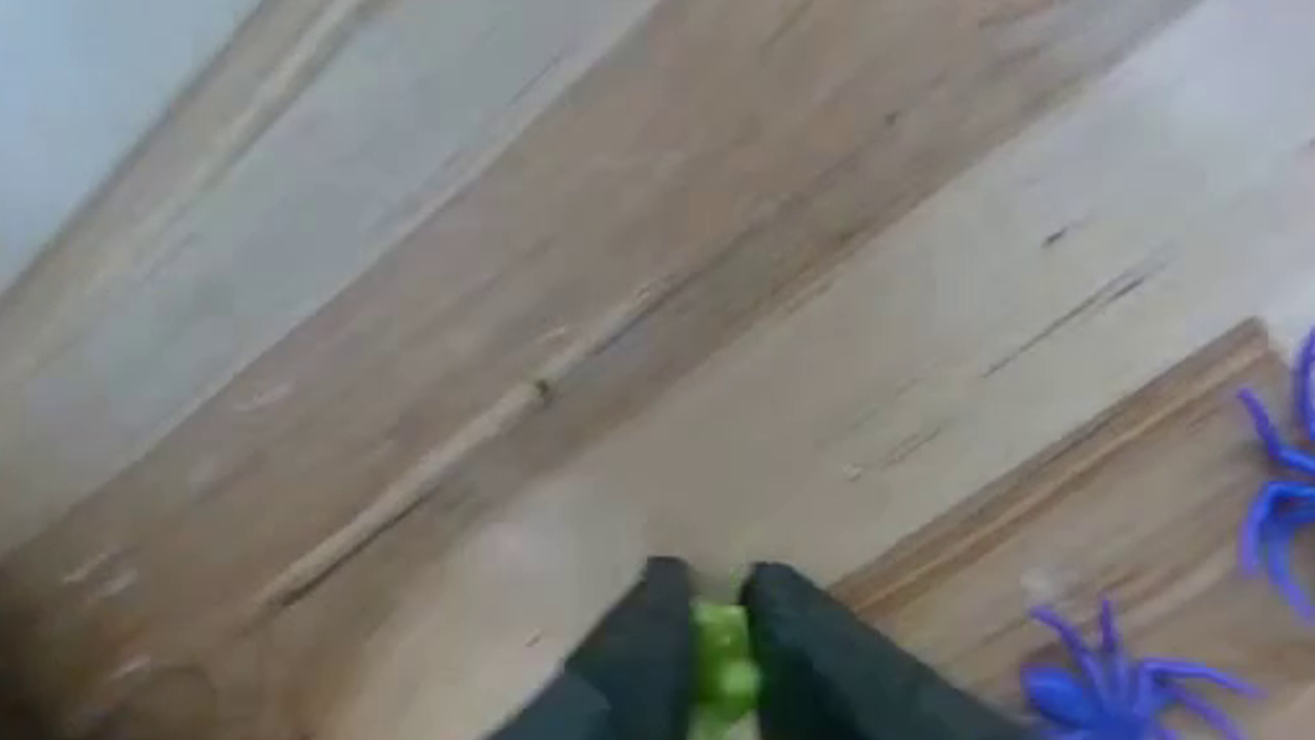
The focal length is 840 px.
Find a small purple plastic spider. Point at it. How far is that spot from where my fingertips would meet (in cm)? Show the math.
Where the fingertips would meet: pixel (730, 604), depth ≈ 11.0 cm
Small purple plastic spider: pixel (1104, 705), depth ≈ 9.9 cm
Ahead = object depth − fingertip depth = 9.9 − 11.0 = -1.1 cm
Right of the fingertips ≈ 4.4 cm
Down from the fingertips ≈ 1.0 cm
Total distance = √(ahead² + right² + down²) = √((-1.1)² + 4.4² + 1.0²) = 4.6 cm
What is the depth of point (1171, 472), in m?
0.091
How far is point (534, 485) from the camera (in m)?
0.104
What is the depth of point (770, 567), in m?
0.101
